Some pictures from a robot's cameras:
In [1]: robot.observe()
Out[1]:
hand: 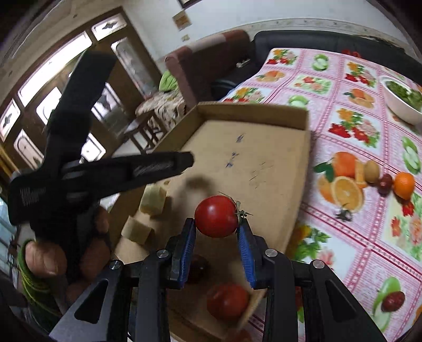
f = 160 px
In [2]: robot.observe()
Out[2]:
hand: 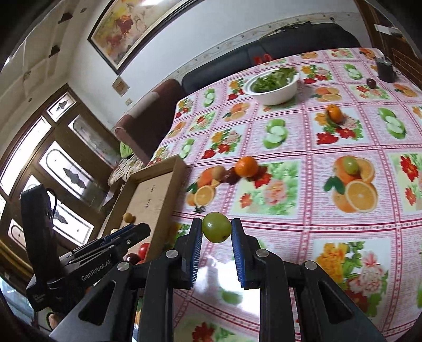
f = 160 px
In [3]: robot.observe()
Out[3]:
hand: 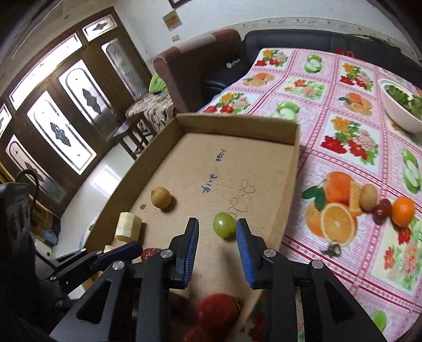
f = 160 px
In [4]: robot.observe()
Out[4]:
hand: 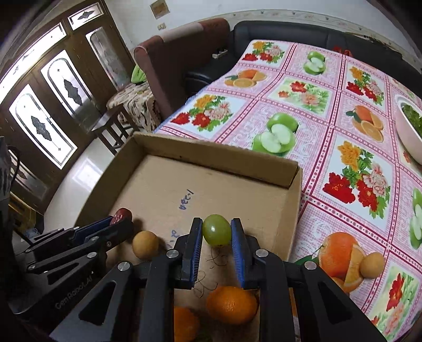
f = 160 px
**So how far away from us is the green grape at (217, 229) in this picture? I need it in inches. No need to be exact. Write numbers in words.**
four inches

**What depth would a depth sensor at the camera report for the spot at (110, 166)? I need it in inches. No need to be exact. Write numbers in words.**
seven inches

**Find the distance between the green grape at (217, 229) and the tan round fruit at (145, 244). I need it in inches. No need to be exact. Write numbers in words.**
three inches

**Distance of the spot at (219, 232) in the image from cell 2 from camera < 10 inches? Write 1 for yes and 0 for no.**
1

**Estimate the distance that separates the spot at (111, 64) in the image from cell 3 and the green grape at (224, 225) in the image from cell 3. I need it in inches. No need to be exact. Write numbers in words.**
one hundred twenty-six inches

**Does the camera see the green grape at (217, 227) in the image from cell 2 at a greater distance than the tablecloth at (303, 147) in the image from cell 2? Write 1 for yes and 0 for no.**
0

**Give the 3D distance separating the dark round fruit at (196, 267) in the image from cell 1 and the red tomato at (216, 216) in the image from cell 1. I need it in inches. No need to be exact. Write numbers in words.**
two inches

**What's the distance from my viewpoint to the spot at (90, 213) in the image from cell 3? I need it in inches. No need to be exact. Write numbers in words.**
sixty-six inches

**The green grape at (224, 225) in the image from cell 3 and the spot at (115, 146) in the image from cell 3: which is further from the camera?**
the spot at (115, 146) in the image from cell 3

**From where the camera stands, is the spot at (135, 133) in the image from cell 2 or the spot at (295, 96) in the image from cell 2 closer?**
the spot at (295, 96) in the image from cell 2

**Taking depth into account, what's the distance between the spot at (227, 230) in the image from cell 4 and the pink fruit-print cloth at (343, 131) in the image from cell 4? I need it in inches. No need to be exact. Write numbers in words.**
eight inches

